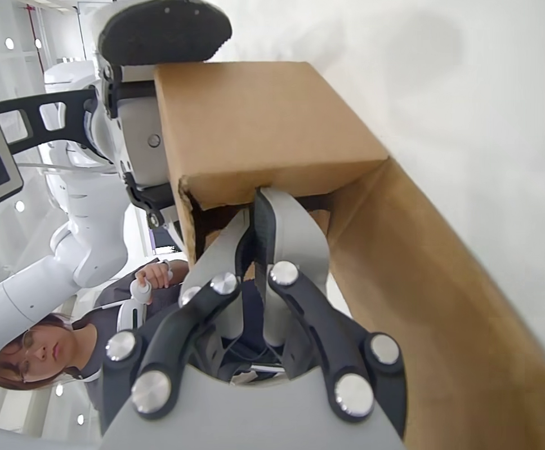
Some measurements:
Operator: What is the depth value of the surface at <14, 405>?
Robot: 314.2 cm.
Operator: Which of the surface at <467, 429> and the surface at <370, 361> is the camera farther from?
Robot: The surface at <467, 429>.
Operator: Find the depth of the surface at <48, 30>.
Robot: 497.1 cm.
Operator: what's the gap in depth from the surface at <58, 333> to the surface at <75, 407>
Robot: 304.2 cm.
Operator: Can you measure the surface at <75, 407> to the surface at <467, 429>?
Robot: 532.4 cm.
